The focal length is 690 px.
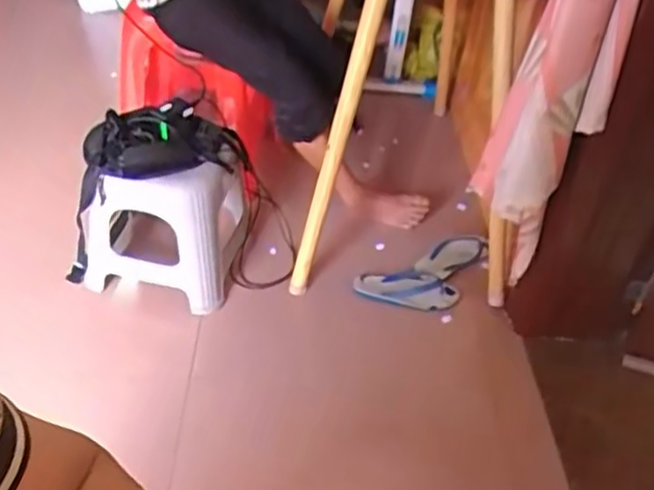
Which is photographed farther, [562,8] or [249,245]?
[249,245]

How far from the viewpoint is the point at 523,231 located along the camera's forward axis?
4.390 feet

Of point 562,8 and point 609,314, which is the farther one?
point 609,314

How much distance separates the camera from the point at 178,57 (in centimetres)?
155.3

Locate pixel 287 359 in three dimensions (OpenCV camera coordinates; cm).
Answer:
(-8.9, 25.5, 152.5)

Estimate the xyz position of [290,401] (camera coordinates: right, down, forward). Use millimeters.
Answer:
(-80, 346, 1514)

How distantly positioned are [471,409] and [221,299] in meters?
0.582

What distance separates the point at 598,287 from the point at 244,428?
0.827m

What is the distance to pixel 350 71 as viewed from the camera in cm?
126.2

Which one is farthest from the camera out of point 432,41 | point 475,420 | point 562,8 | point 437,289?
point 432,41

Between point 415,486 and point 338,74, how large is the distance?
857mm

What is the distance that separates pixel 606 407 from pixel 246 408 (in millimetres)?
750

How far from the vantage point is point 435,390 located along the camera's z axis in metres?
1.459

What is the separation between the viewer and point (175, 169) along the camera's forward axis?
1.320 meters

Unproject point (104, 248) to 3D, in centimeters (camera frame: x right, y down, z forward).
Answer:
(-45.6, 0.6, 140.6)

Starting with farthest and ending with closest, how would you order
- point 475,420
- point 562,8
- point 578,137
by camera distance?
1. point 475,420
2. point 578,137
3. point 562,8

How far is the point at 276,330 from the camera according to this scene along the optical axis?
154.6cm

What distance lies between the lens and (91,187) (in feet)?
4.299

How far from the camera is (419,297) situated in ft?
5.111

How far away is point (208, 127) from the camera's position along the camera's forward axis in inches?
54.99

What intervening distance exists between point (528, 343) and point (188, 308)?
74.5cm

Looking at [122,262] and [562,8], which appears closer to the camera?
[562,8]

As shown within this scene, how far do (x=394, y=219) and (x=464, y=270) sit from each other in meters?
0.225
